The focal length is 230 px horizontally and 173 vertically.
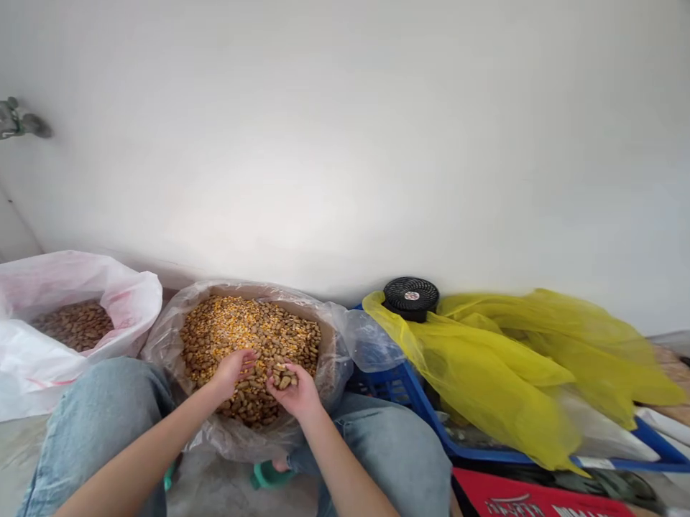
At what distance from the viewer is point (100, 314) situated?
519 mm

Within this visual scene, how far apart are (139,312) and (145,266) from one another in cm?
22.1

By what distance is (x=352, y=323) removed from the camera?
70.1 cm

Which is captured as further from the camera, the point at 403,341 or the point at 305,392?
the point at 403,341

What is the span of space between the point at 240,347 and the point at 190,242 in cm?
42.6

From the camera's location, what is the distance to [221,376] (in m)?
0.321

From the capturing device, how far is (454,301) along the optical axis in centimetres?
88.7

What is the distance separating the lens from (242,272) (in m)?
0.679

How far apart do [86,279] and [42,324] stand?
0.298 meters

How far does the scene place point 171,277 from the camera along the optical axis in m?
0.623

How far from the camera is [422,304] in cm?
80.5

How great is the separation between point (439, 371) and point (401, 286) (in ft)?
0.932

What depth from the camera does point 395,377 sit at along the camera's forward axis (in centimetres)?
65.3

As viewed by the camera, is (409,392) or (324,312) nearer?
(409,392)

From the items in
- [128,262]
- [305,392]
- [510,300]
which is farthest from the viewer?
[510,300]

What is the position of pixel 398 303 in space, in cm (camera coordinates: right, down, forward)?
(14.4, 17.9, 79.2)

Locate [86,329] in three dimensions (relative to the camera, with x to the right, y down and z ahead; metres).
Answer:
(-0.765, 0.298, 0.470)

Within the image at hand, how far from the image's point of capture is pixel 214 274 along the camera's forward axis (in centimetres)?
65.1

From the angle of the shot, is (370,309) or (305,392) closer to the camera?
(305,392)

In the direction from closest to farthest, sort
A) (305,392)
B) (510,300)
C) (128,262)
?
(305,392)
(128,262)
(510,300)

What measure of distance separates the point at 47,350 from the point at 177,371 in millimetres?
235

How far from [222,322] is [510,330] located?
91.6cm

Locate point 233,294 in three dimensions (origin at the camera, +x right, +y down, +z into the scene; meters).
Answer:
(-0.356, 0.161, 0.680)
